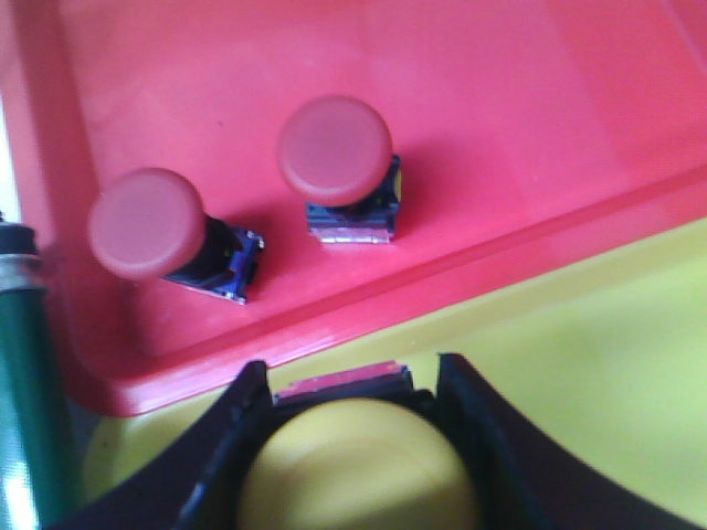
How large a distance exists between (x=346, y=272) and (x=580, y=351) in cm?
10.5

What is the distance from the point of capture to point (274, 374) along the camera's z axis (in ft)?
0.703

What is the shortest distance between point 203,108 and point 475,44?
139 millimetres

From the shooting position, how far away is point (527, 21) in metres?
0.269

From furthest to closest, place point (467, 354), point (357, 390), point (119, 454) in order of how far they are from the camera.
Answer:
point (467, 354) > point (119, 454) > point (357, 390)

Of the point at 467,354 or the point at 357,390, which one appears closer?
the point at 357,390

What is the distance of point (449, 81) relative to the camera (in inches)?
10.46

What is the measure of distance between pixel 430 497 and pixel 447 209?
176mm

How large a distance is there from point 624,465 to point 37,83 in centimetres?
30.8

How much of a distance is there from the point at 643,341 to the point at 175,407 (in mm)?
193

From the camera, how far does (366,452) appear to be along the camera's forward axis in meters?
0.087

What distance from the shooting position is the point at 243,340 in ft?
0.728

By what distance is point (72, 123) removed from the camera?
269 millimetres

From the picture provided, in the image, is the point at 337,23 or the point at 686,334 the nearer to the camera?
the point at 686,334

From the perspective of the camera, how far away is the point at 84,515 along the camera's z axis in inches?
2.54

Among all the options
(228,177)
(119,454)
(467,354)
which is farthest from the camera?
(228,177)

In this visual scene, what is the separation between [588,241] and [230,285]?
145 mm

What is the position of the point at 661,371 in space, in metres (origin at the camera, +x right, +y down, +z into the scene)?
(0.128, 0.049, 0.226)

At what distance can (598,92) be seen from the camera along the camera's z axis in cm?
25.6

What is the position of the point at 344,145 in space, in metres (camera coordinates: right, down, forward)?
(-0.002, -0.035, 0.178)

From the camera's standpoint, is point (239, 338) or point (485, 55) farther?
point (485, 55)

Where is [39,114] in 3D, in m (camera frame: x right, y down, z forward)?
(-0.142, -0.063, 0.252)

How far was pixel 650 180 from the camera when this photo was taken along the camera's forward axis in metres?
0.242
